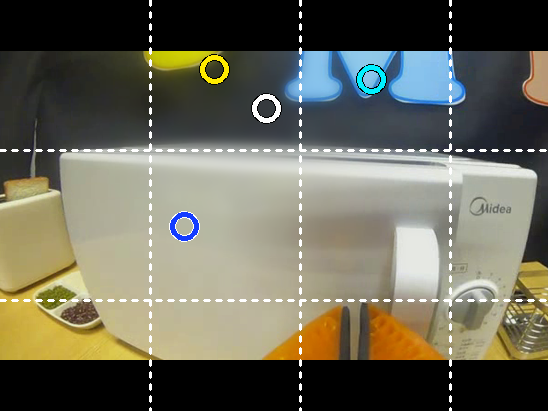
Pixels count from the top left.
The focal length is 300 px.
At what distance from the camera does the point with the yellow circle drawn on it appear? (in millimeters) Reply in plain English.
Around 552 mm.
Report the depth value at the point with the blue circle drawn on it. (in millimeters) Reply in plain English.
Estimated at 180 mm.
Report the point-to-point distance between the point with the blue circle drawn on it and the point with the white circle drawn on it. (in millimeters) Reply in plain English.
Just about 416 mm.
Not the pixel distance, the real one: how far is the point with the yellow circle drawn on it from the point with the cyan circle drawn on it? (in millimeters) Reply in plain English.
Straight line: 317 mm.
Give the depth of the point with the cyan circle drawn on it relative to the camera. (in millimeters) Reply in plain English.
Roughly 463 mm.
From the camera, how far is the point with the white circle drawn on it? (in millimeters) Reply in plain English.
Somewhere near 534 mm.
